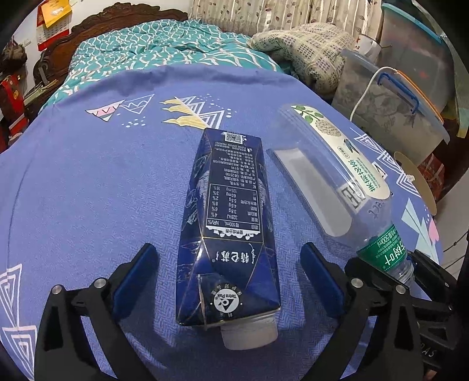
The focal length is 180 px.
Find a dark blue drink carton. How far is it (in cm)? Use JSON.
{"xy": [227, 282], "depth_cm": 6.4}
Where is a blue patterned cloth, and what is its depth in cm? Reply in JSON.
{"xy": [98, 172], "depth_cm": 15.2}
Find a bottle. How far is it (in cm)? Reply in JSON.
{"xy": [347, 195], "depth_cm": 11.2}
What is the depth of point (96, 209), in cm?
12.6
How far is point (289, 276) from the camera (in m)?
0.118
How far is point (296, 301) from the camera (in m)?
0.107
